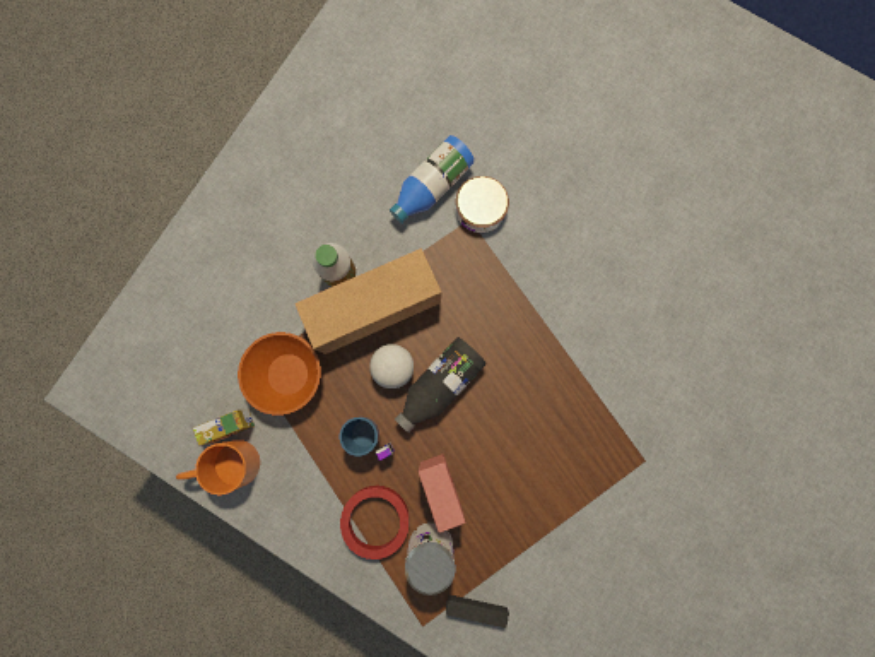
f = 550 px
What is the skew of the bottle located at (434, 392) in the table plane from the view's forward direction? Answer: 42°.
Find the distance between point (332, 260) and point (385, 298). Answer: 9.1 cm.
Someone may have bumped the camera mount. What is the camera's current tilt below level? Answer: 83°.
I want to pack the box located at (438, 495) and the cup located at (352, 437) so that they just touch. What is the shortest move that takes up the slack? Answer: 7.0 cm.
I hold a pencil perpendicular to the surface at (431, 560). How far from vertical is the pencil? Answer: 0°.
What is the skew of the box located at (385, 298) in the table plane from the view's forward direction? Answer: 65°.
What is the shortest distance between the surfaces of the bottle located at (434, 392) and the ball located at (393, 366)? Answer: 0.8 cm.
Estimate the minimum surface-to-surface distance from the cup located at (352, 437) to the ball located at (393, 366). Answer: 5.1 cm.
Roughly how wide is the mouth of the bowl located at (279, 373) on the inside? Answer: 11.4 cm.
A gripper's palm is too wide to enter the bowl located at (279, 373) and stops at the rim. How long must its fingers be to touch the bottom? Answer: 4.8 cm.
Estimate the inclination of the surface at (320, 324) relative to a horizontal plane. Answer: 0°.
